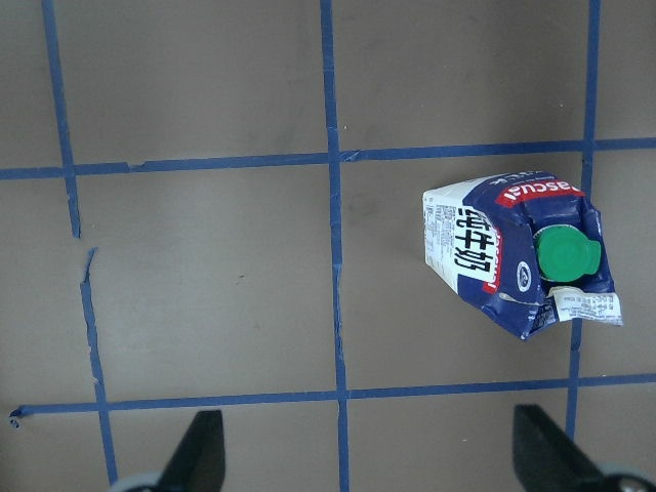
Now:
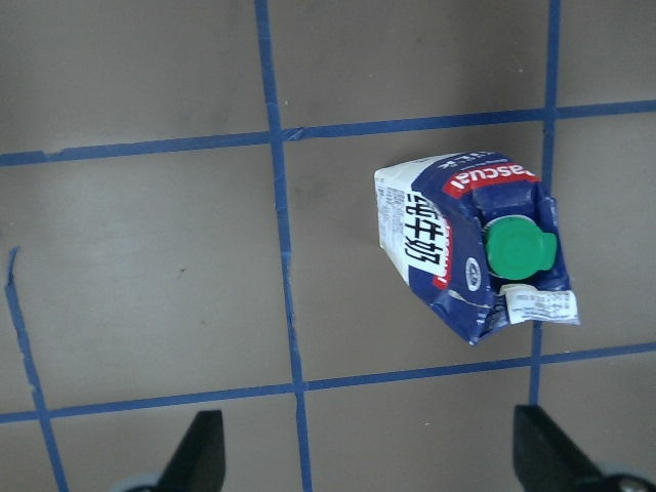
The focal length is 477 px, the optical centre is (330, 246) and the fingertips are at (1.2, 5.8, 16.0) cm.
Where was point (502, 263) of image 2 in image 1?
[551, 266]
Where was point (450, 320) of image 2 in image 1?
[500, 320]
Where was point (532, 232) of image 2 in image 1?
[579, 239]
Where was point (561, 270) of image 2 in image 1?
[605, 274]
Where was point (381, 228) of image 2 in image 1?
[428, 244]
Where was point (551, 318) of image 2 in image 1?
[597, 317]
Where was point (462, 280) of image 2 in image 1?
[513, 282]
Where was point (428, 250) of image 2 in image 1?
[479, 259]
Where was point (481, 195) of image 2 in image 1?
[531, 205]
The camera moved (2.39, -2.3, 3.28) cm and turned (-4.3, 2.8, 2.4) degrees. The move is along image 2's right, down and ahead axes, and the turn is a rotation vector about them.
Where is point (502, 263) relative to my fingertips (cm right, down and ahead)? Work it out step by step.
Match in image 1: (551, 266)
Lens distortion: small
Corrected for the turn = (551, 266) rotated by (4.3, -2.8, -2.4) degrees = (523, 222)
Disparity in y = 222 - 263 = -41 px
Pixels from centre = 222 - 246 = -24 px
Depth = (focal length · move down - pixels from centre · move ahead) / disparity = (477 · (-2.3) - (-24) · 3.28) / (-41) = (-1097.1 - (-78.72)) / (-41) = -1018.38 / (-41) = 24.8 cm
Right of the camera = (x - centre x) · depth / focal length = (502 - 330) · 24.8 / 477 = 8.9 cm
Down from the camera = (y - centre y) · depth / focal length = (263 - 246) · 24.8 / 477 = 0.9 cm
Offset = (right, down, depth) - fingertips = (8.9, 0.9, 24.8) - (1.2, 5.8, 16.0) = (7.7, -4.9, 8.8) cm
Would the fingertips close on that exact spot? no
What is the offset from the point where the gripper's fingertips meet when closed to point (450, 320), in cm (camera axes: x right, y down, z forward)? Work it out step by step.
Match in image 1: (500, 320)
Lens distortion: small
Corrected for the turn = (500, 320) rotated by (4.3, -2.8, -2.4) degrees = (475, 276)
Disparity in y = 276 - 320 = -44 px
Pixels from centre = 276 - 246 = 30 px
Depth = (focal length · move down - pixels from centre · move ahead) / disparity = (477 · (-2.3) - 30 · 3.28) / (-44) = (-1097.1 - 98.4) / (-44) = -1195.5 / (-44) = 27.2 cm
Right of the camera = (x - centre x) · depth / focal length = (450 - 330) · 27.2 / 477 = 6.8 cm
Down from the camera = (y - centre y) · depth / focal length = (320 - 246) · 27.2 / 477 = 4.2 cm
Offset = (right, down, depth) - fingertips = (6.8, 4.2, 27.2) - (1.2, 5.8, 16.0) = (5.6, -1.6, 11.2) cm
Would the fingertips close on that exact spot? no
